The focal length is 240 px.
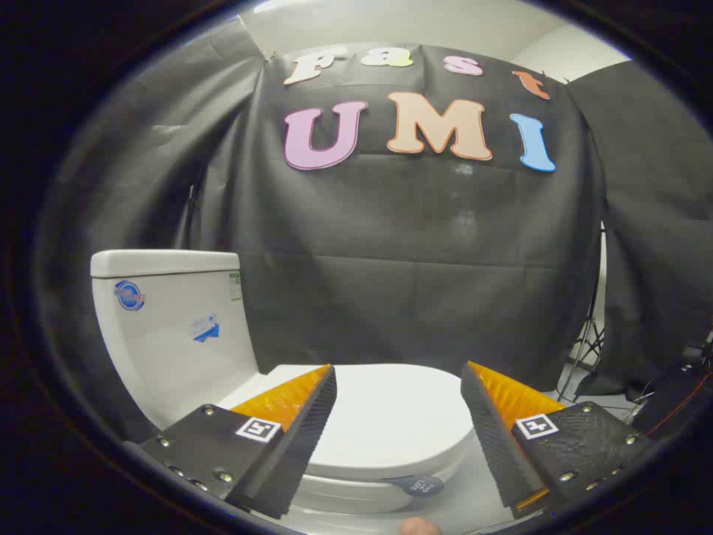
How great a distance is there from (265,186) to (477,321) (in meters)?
0.922

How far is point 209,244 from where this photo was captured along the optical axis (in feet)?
2.411

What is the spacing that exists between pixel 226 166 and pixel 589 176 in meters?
1.452

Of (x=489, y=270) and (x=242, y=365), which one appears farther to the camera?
(x=489, y=270)

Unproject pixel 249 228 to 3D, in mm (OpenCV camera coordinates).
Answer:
(-398, -163, 824)

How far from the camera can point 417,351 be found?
2.431 feet

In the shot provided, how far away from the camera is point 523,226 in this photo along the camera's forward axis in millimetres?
662

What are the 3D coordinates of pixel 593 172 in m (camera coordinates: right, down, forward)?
(0.963, -0.502, 0.579)

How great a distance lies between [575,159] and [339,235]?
102.4 centimetres

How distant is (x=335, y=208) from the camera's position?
0.785 metres

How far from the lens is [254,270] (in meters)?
0.828

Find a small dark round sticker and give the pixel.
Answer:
(420, 485)

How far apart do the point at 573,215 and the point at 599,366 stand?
2.722 feet

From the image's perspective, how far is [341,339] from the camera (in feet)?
2.586

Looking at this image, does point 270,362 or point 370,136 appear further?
point 270,362

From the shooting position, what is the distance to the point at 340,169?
779 millimetres

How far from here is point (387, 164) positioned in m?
0.746

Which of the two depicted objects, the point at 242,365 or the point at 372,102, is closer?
the point at 242,365
